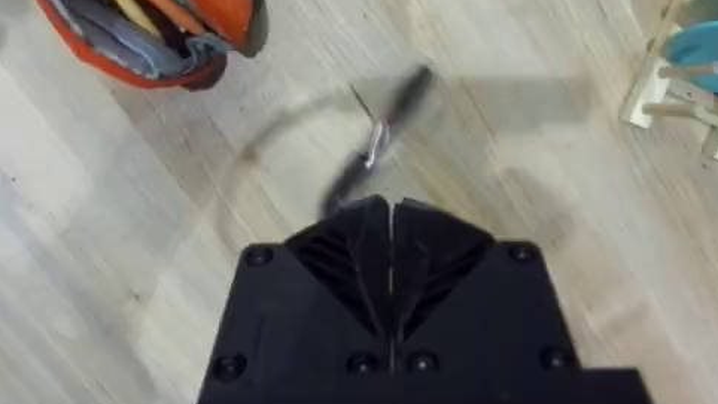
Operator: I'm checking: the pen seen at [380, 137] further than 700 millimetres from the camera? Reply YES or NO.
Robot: NO
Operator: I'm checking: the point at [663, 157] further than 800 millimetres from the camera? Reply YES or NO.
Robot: NO
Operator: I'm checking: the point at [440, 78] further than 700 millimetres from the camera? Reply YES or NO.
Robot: NO
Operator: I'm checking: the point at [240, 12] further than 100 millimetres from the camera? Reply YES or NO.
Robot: YES
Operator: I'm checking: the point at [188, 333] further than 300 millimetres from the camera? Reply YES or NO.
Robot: YES
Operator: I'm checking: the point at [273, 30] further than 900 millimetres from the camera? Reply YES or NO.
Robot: NO
